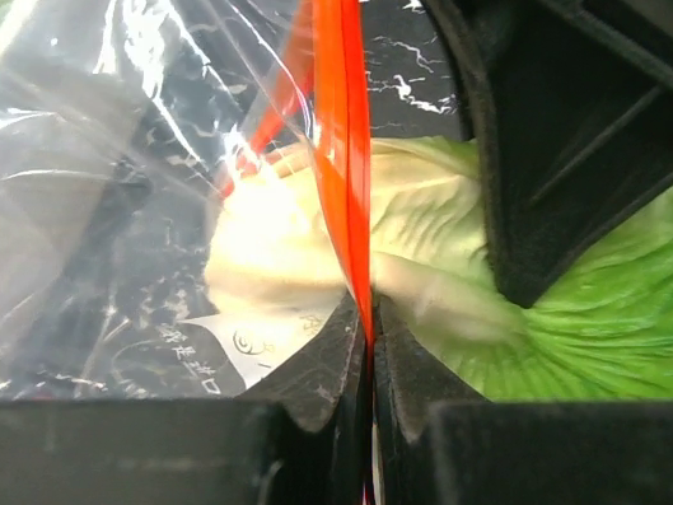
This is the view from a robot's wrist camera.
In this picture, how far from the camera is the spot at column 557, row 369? 6.7 inches.
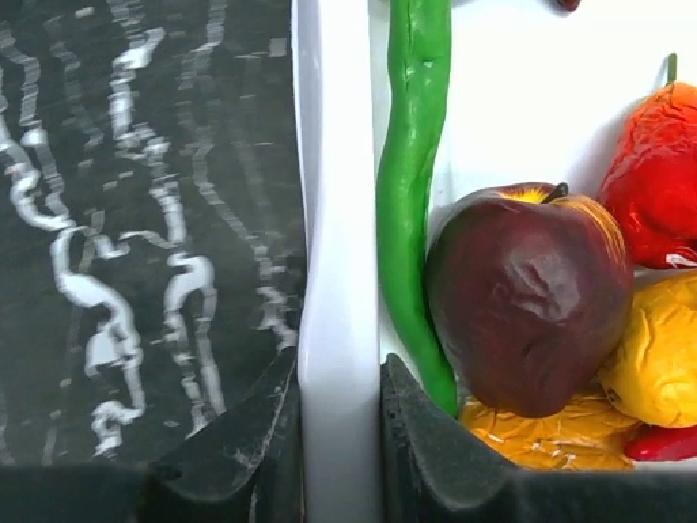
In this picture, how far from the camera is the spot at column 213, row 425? 3.7 inches.
